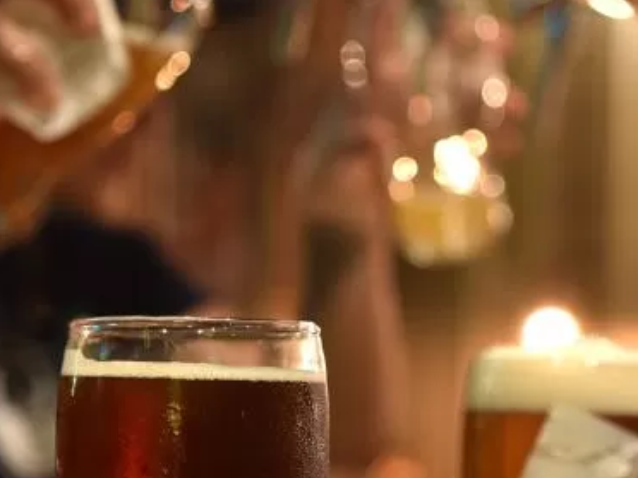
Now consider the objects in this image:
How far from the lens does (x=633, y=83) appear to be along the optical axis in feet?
15.1

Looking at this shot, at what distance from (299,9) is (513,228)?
12.1ft

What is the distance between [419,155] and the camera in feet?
5.23

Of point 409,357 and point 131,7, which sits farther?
point 409,357

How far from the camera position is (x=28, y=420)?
2.26 meters

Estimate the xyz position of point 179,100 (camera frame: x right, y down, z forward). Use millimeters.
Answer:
(-342, -339, 4291)

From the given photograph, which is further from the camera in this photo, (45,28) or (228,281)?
(228,281)

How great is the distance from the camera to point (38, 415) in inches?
89.1

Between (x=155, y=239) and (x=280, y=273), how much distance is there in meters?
2.54

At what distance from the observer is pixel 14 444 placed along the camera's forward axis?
2.24m

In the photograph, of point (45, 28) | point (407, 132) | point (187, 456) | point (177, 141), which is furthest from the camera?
point (177, 141)

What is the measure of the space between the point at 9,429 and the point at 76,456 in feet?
5.19

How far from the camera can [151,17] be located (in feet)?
3.72

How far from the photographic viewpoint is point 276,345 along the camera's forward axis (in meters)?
0.70

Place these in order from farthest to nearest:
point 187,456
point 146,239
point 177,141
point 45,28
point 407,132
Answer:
point 177,141
point 146,239
point 407,132
point 45,28
point 187,456

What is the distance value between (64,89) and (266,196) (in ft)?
12.3

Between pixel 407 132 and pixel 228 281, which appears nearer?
pixel 407 132

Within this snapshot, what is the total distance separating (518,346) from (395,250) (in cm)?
401

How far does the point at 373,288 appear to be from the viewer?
2.46 meters

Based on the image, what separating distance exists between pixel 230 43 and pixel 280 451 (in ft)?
13.5

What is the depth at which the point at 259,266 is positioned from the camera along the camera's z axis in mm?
4908

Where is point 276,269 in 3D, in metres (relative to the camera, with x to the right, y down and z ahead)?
(-0.12, 0.09, 5.11)

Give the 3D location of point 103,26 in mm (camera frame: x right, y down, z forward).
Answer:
(-132, -130, 1078)
